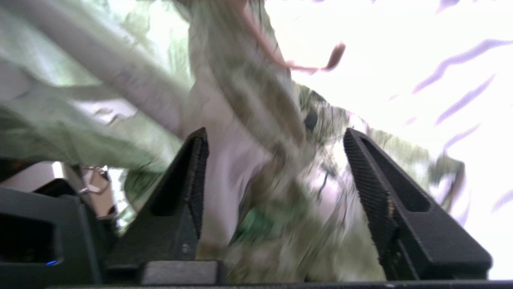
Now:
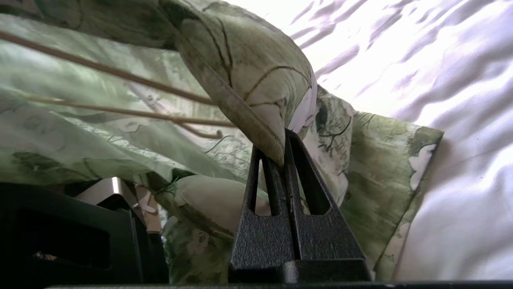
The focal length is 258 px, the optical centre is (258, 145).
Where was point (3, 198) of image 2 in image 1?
out of view
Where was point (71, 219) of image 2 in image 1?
[4, 212]
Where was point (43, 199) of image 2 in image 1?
out of view
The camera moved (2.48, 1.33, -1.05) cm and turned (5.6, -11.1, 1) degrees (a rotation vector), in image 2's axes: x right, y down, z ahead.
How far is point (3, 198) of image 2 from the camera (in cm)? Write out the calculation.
In image 1: out of view, so can't triangulate
Estimated depth: about 30.1 cm
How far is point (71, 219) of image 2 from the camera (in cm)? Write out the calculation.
In image 1: (4, 212)
Lens distortion: small
Corrected for the turn = (4, 212) rotated by (-5.6, 11.1, -1) degrees = (83, 231)
Disparity in x = 83 - 71 = 12 px
Pixels from centre = 83 - 258 = -175 px
Depth = (focal length * move right - pixels from centre * move ahead) / disparity = (258 * 2.48 - (-175) * (-1.05)) / 12 = (639.84 - 183.75) / 12 = 456.09 / 12 = 38.0 cm
